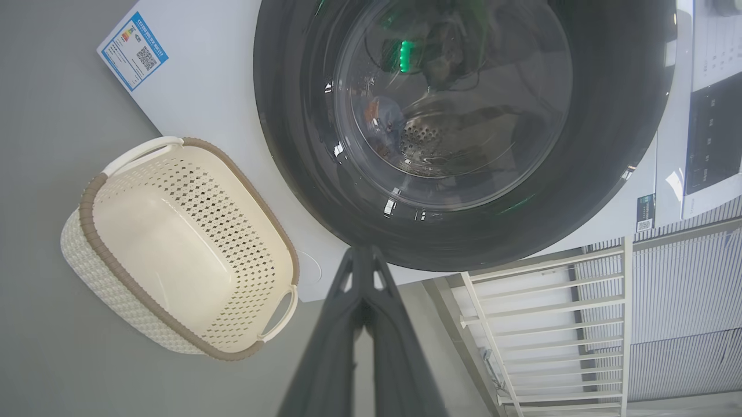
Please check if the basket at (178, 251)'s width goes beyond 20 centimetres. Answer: yes
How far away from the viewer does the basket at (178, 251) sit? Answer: 48.0 centimetres
